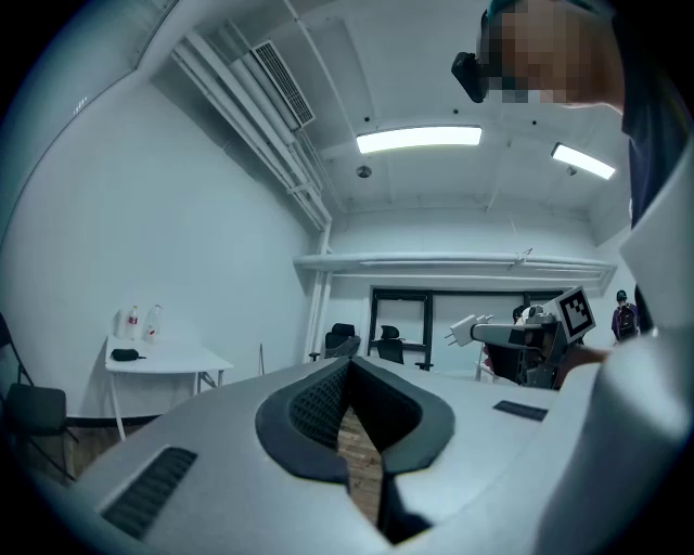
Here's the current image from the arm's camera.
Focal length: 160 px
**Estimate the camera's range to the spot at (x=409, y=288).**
Roughly 265.5 cm

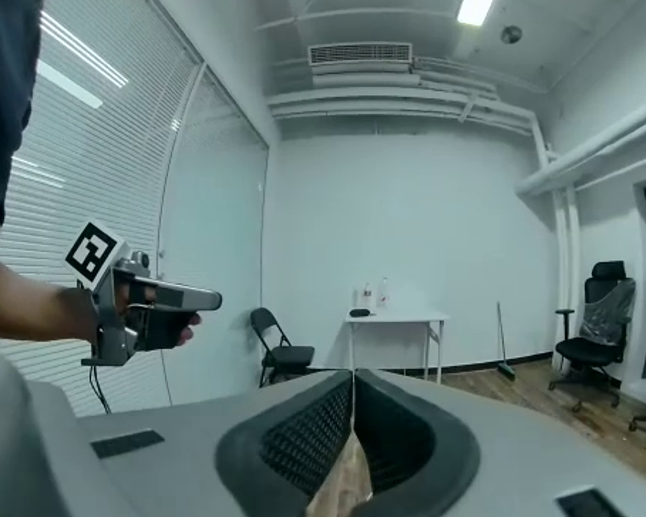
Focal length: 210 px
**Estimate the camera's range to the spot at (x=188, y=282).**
Roughly 117.0 cm

